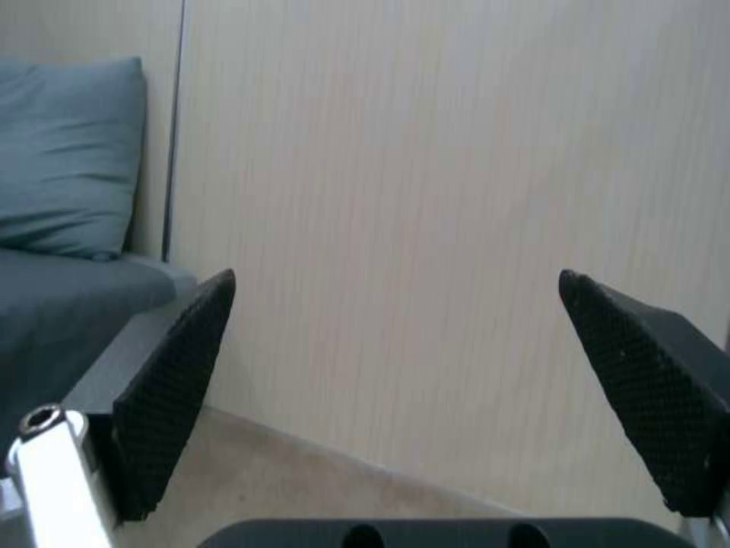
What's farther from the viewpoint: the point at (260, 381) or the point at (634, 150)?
The point at (260, 381) is more distant.

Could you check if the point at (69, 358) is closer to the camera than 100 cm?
yes

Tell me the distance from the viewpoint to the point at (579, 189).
Its depth is about 75.4 cm.

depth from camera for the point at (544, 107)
Roughly 75.6 cm from the viewpoint.

